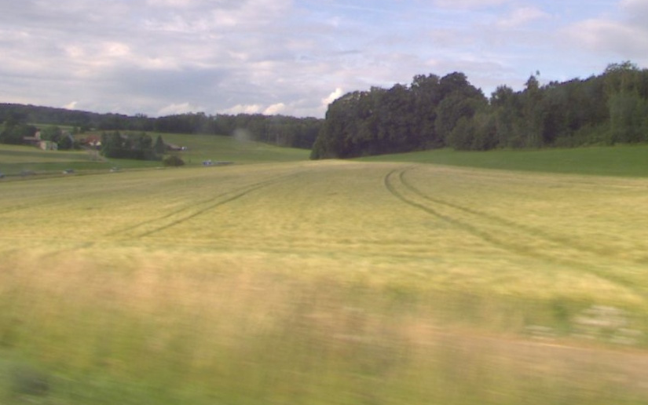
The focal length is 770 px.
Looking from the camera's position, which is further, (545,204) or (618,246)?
(545,204)

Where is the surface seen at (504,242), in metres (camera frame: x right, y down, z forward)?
(5.67, 1.22, 23.63)

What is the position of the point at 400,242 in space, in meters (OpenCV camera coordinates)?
(2.52, 1.24, 24.91)

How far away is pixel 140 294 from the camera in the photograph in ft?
25.7

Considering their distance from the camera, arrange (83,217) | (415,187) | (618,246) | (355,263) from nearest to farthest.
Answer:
(355,263)
(618,246)
(83,217)
(415,187)

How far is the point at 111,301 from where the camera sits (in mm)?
8200

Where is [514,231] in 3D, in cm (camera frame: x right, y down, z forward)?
(649, 95, 2564)

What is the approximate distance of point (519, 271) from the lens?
47.4ft

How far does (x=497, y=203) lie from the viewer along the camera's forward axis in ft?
132

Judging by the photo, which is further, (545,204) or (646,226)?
(545,204)

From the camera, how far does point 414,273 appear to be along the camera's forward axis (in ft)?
48.6

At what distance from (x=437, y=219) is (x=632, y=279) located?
19.1m

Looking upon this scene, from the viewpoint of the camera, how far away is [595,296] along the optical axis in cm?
1173

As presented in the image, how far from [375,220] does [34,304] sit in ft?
87.6

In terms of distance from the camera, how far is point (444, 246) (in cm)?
2204

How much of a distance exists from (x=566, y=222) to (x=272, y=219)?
51.0ft

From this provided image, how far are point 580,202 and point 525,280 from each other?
26587mm

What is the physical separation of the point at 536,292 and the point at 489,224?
54.6 feet

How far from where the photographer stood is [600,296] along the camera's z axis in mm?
11664

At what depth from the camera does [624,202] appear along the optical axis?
35.8 meters

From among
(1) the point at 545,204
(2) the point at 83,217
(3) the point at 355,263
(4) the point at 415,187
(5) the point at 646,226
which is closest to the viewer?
(3) the point at 355,263

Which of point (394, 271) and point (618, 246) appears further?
point (618, 246)

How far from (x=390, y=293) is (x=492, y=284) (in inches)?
84.1
